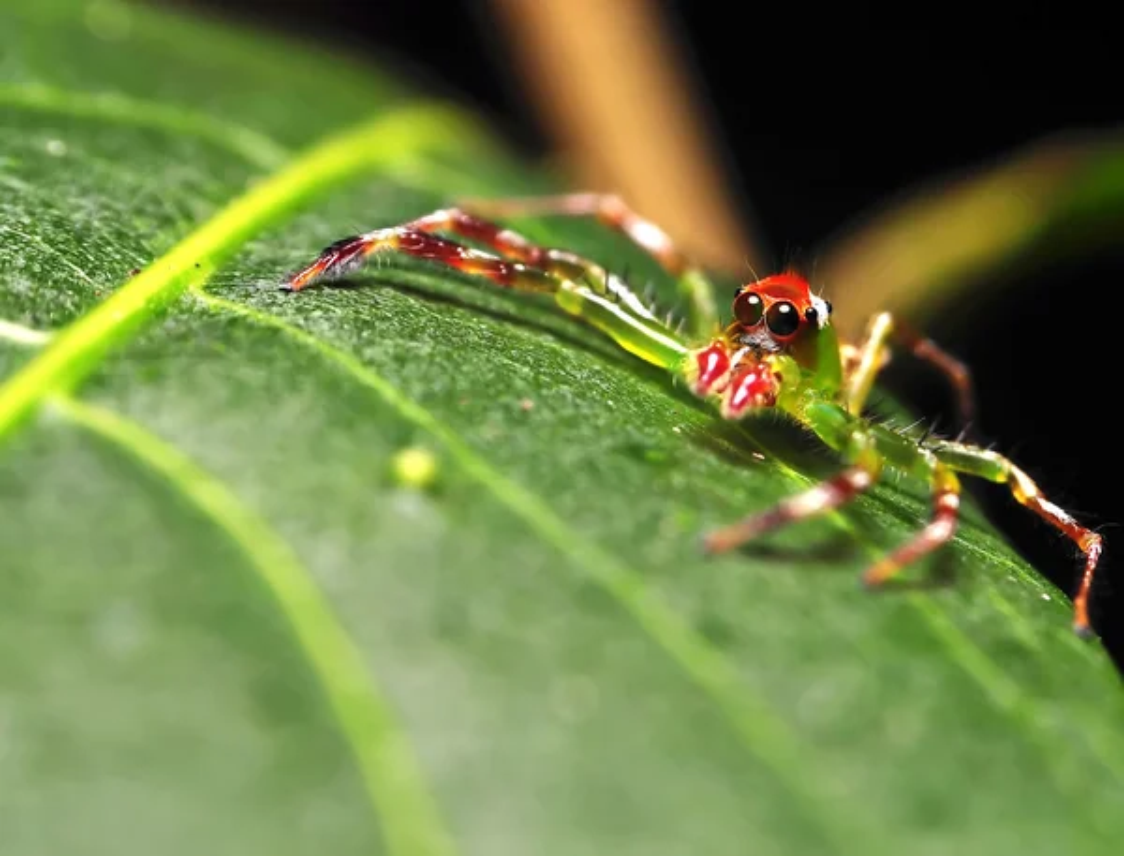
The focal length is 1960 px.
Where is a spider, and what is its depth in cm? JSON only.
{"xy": [733, 362], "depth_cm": 3.5}
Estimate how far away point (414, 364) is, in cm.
3.2
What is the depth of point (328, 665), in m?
0.026
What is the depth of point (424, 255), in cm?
3.6
